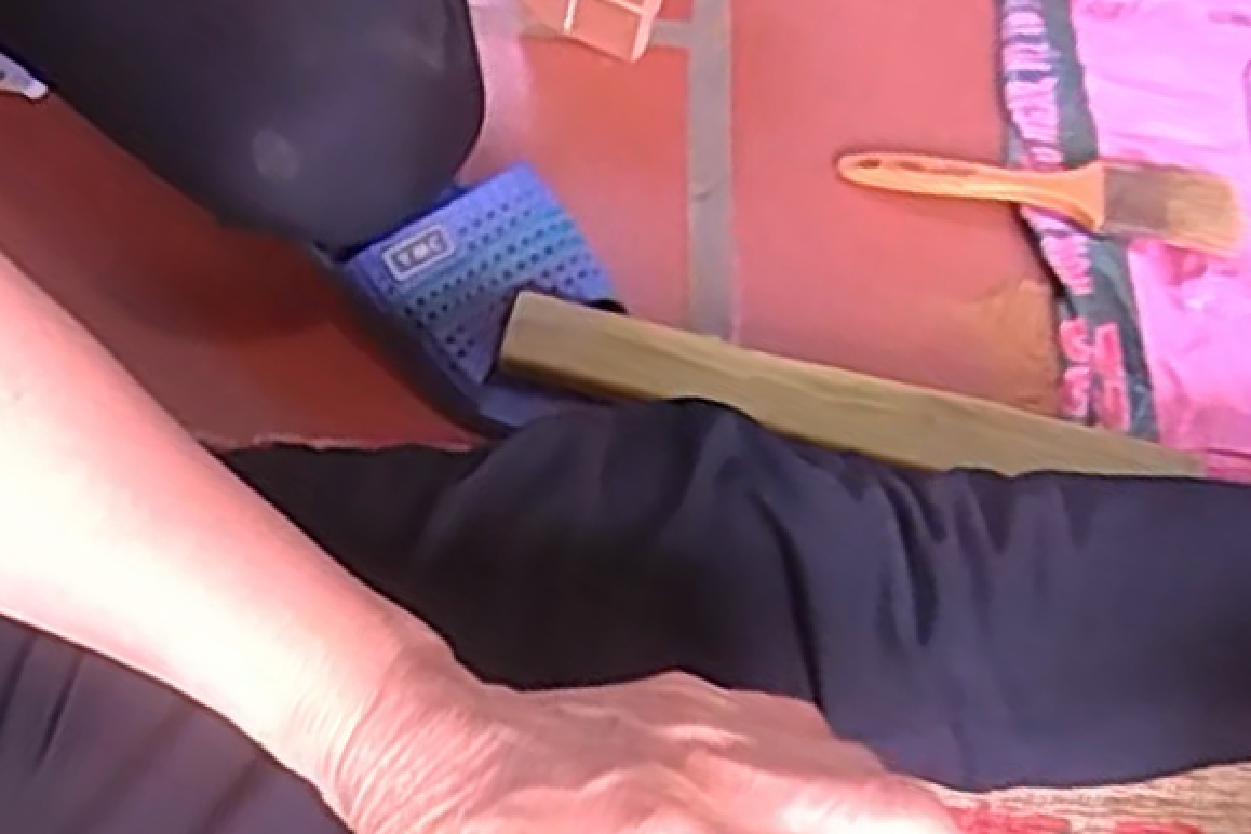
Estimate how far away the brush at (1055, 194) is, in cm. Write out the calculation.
Edge pixels: (843, 155), (1243, 227)
Actual span parallel to the image plane ≈ 19.1 cm
Apparent span = sqrt((1243 - 843)^2 + (227 - 155)^2) = 406 px
Focal length ≈ 1500 px
Depth = focal length * actual span / apparent span = 1500 * 19.1 / 406 = 70.6 cm
